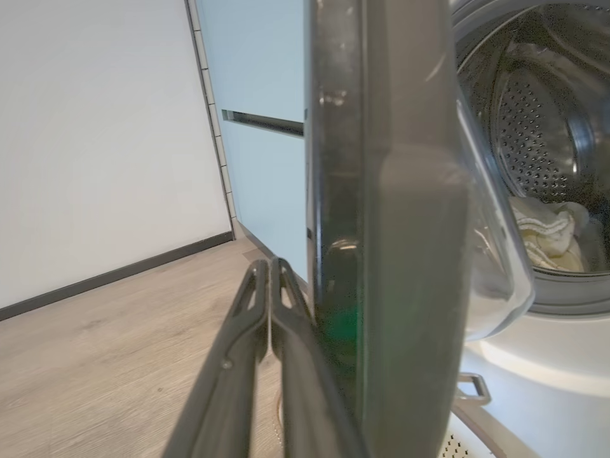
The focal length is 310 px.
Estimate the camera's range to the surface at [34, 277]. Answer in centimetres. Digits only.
92.9
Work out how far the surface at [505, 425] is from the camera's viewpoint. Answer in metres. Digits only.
0.400
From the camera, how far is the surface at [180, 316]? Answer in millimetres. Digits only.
847
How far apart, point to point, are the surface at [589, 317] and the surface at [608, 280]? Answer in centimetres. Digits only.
4.2
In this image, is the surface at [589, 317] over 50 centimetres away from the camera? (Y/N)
N
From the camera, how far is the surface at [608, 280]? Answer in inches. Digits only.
11.2
